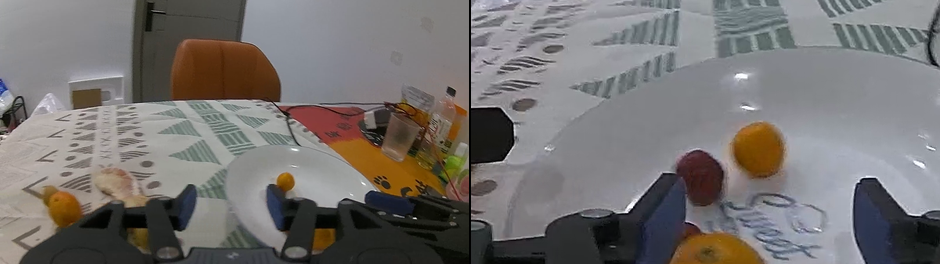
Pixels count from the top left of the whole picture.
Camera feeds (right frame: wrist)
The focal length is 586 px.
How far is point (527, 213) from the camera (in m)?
0.213
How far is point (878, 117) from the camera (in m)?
0.272
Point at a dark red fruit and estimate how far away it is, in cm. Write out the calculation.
Position in the image: (702, 176)
Edges: (691, 151), (713, 201)
Size in pixels = sqrt((713 - 691)^2 + (201 - 151)^2) = 55 px
Physical size: about 2.4 cm
Distance = focal length * physical size / size in pixels = 586 * 2.4 / 55 = 25.6 cm
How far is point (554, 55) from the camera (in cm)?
44.4
